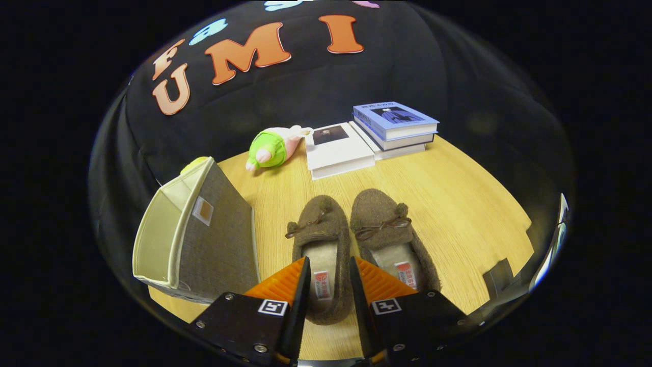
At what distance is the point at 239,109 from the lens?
1.861ft

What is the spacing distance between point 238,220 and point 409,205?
0.993 ft

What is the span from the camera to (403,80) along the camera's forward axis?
55.9 centimetres

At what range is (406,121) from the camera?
334mm

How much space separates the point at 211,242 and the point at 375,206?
0.221 metres

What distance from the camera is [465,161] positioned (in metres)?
0.324

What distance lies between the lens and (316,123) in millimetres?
690

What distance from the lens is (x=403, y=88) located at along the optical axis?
23.19 inches

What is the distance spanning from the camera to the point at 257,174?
47.2cm

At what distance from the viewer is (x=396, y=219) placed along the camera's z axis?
189mm

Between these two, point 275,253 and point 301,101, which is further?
point 301,101

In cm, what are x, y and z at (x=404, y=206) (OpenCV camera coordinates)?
(9.6, 2.3, 19.9)

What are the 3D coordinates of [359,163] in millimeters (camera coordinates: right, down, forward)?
(68, -71, 375)

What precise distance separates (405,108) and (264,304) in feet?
1.847

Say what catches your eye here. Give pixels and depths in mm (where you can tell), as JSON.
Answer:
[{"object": "grey fabric storage box", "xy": [219, 239], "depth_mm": 174}, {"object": "white book", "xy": [338, 150], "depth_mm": 403}, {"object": "small dark block", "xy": [499, 278]}, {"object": "wooden table", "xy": [458, 204], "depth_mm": 245}]

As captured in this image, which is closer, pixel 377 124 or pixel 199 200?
pixel 199 200

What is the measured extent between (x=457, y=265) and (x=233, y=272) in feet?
1.025

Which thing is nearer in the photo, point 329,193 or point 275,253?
point 275,253
